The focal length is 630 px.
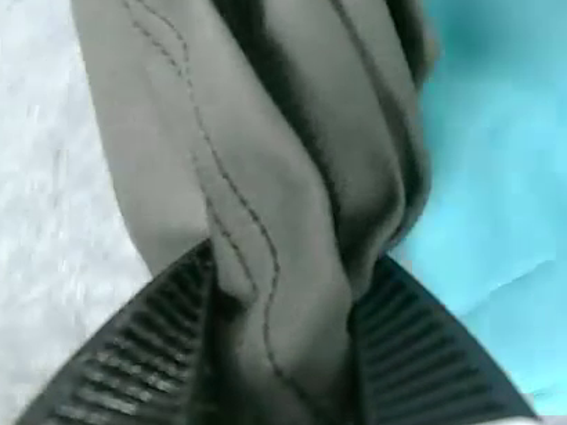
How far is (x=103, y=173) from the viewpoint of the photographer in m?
0.274

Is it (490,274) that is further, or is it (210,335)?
(490,274)

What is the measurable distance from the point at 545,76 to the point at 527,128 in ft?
0.050

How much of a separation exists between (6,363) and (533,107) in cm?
26.0

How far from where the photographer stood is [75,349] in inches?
11.66

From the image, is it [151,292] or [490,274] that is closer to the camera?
[151,292]

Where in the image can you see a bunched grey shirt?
[267,187]

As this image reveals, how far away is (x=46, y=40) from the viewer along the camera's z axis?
267 millimetres

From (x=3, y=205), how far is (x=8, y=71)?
0.059 meters

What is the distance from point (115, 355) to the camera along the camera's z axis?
9.8 centimetres

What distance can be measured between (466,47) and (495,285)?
2.81 inches

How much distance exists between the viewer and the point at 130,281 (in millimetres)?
281

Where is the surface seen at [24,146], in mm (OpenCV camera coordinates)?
(-112, -29, 281)

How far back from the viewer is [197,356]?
98mm

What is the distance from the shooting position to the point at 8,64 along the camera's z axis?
0.274 m

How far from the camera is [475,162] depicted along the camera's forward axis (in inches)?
7.17

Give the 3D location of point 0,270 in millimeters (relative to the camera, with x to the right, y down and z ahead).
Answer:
(-128, 26, 298)

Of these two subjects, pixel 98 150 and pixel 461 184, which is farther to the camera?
pixel 98 150
